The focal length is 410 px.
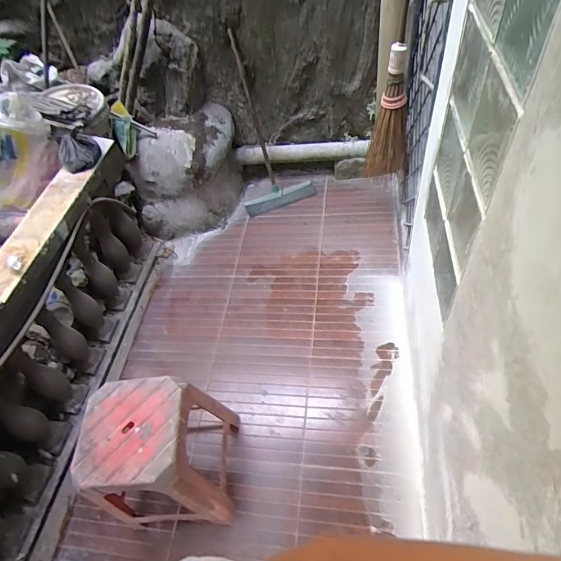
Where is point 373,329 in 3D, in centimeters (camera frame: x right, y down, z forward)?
(37.6, 19.7, 164.0)

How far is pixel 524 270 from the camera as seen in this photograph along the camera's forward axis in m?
0.55

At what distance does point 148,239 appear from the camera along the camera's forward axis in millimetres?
2024

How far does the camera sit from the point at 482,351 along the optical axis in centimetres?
71.2

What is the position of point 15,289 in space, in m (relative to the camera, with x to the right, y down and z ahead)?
(-0.804, 0.028, 1.232)

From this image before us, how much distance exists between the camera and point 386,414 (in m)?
1.40

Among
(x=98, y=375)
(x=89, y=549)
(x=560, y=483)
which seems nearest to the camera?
(x=560, y=483)

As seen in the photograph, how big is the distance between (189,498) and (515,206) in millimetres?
1003

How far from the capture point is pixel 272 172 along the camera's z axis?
6.933ft

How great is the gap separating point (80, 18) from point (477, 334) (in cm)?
186.3

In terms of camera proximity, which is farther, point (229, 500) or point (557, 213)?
point (229, 500)

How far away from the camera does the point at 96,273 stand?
1730 mm

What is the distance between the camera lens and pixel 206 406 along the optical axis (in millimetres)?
1270

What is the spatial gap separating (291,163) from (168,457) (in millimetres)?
1577

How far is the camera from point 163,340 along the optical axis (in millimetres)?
1746

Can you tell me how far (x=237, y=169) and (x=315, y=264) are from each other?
69.1 cm

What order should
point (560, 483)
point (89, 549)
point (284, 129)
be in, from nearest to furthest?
point (560, 483) < point (89, 549) < point (284, 129)

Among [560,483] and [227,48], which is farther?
[227,48]

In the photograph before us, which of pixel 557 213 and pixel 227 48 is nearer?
pixel 557 213

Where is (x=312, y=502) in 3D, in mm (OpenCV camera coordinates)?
(105, 733, 1341)

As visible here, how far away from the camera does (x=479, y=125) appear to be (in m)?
0.73

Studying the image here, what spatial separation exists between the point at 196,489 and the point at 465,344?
0.77 meters

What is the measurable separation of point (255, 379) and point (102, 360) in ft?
2.15
